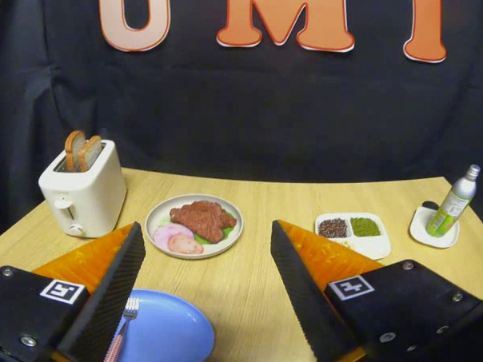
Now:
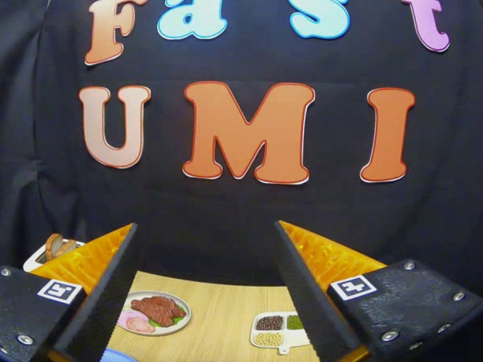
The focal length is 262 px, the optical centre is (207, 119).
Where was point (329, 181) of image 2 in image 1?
[373, 52]
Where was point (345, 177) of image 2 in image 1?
[389, 50]
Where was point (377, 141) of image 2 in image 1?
[416, 17]
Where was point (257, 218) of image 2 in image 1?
[301, 94]
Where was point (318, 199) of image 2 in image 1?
[364, 73]
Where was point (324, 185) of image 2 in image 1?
[369, 58]
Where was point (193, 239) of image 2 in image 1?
[231, 126]
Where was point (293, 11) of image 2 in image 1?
out of view
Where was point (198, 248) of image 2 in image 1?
[238, 136]
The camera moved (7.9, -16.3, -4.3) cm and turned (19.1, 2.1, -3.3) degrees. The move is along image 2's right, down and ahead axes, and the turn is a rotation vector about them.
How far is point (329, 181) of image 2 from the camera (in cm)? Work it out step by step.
In image 1: (373, 52)
Lens distortion: too large to triangulate
Estimated depth ≈ 64.0 cm
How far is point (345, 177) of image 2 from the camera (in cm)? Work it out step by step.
In image 1: (389, 50)
Lens distortion: too large to triangulate
Estimated depth ≈ 62.8 cm
